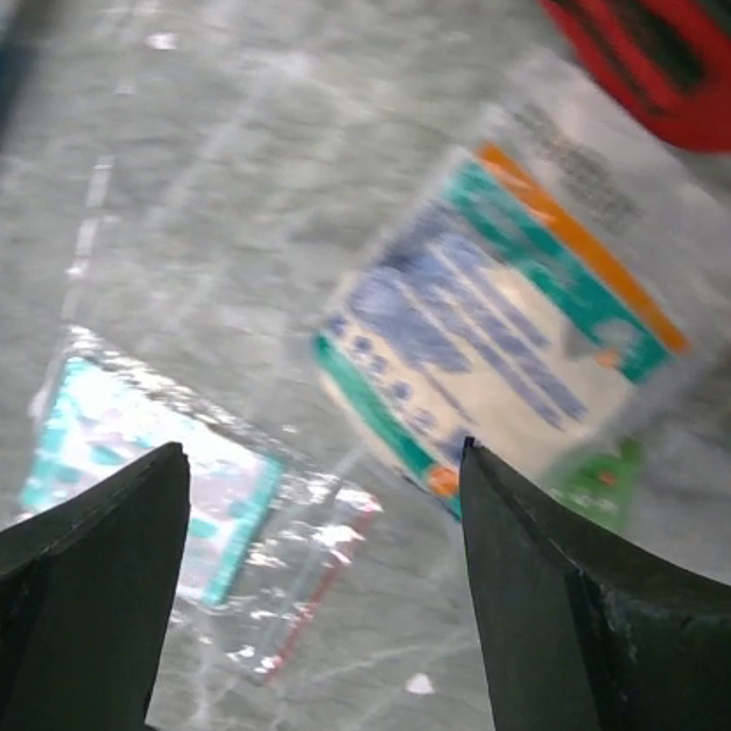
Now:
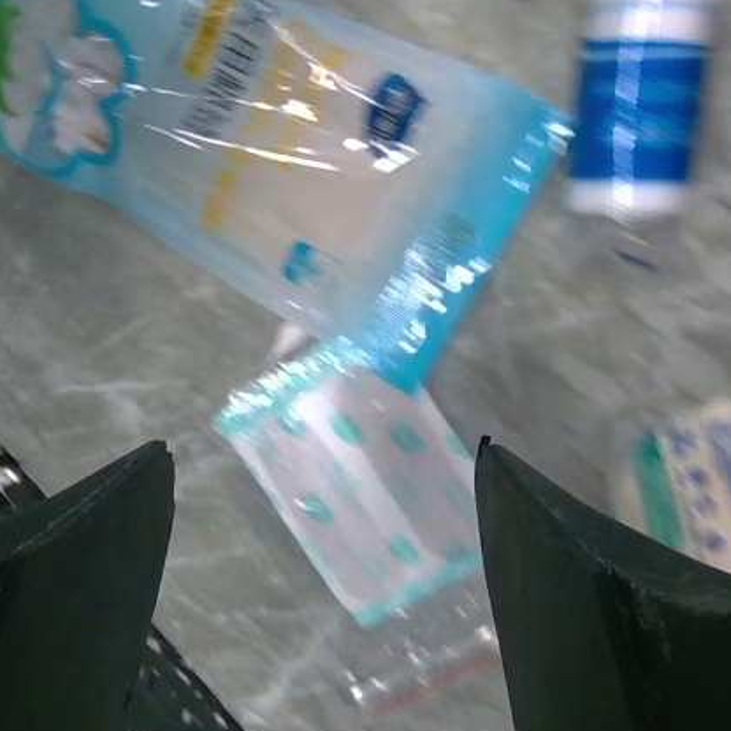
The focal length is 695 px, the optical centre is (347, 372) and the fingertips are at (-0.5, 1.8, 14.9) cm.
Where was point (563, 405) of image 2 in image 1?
[249, 348]
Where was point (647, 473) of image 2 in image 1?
[330, 363]
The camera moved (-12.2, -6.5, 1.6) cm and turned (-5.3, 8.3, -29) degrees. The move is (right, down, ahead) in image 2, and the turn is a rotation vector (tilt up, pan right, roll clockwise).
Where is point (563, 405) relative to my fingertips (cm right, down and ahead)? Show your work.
Match in image 1: (249, 348)
Lens distortion: small
With the camera's turn undone = (249, 348) rotated by (5.3, -8.3, 29) degrees = (188, 212)
Shift in x = 188 - 563 = -375 px
Pixels from centre = 188 - 347 = -159 px
Depth = (focal length · move right - pixels from centre · move ahead) / shift = (695 · (-12.2) - (-159) · 1.6) / (-375) = (-8479 - (-254.4)) / (-375) = -8224.6 / (-375) = 21.9 cm
Right of the camera = (x - centre x) · depth / focal length = (563 - 347) · 21.9 / 695 = 6.8 cm
Down from the camera = (y - centre y) · depth / focal length = (405 - 372) · 21.9 / 695 = 1.0 cm
Offset = (right, down, depth) - fingertips = (6.8, 1.0, 21.9) - (-0.5, 1.8, 14.9) = (7.3, -0.8, 7.0) cm
Between the fingers? no
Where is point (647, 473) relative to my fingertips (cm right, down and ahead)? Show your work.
Match in image 1: (330, 363)
Lens distortion: small
With the camera's turn undone = (330, 363) rotated by (5.3, -8.3, 29) degrees = (255, 268)
Shift in x = 255 - 647 = -392 px
Pixels from centre = 255 - 347 = -92 px
Depth = (focal length · move right - pixels from centre · move ahead) / shift = (695 · (-12.2) - (-92) · 1.6) / (-392) = (-8479 - (-147.2)) / (-392) = -8331.8 / (-392) = 21.3 cm
Right of the camera = (x - centre x) · depth / focal length = (647 - 347) · 21.3 / 695 = 9.2 cm
Down from the camera = (y - centre y) · depth / focal length = (473 - 372) · 21.3 / 695 = 3.1 cm
Offset = (right, down, depth) - fingertips = (9.2, 3.1, 21.3) - (-0.5, 1.8, 14.9) = (9.7, 1.3, 6.4) cm
Between the fingers? no
